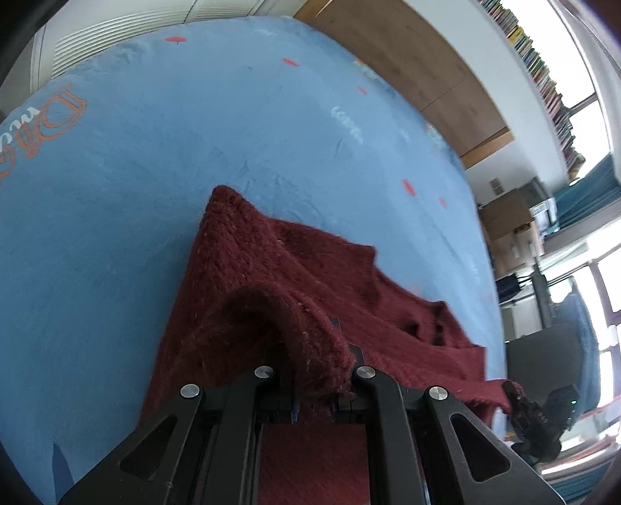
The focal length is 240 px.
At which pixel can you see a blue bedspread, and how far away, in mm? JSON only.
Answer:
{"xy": [154, 174], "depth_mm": 186}

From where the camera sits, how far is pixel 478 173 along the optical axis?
1.504m

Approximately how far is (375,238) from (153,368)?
12.30 inches

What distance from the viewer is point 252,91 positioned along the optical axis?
321 millimetres

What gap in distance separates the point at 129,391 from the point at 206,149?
9.54 inches

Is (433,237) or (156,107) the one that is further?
(433,237)

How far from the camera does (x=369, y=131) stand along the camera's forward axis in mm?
520

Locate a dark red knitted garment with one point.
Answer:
(295, 272)

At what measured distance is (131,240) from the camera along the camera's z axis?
155 millimetres

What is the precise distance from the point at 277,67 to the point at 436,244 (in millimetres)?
529

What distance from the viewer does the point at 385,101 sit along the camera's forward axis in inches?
32.01

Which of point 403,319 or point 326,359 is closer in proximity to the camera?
point 326,359

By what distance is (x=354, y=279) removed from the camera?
0.246 m

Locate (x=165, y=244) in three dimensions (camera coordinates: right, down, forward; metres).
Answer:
(-0.118, -0.008, 0.172)

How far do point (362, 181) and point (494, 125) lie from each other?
5.161 feet

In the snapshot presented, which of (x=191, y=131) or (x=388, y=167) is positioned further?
(x=388, y=167)

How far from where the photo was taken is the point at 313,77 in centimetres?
48.5

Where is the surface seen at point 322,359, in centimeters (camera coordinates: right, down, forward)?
(0.4, 3.5, 7.4)

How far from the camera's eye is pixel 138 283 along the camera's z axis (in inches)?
5.82
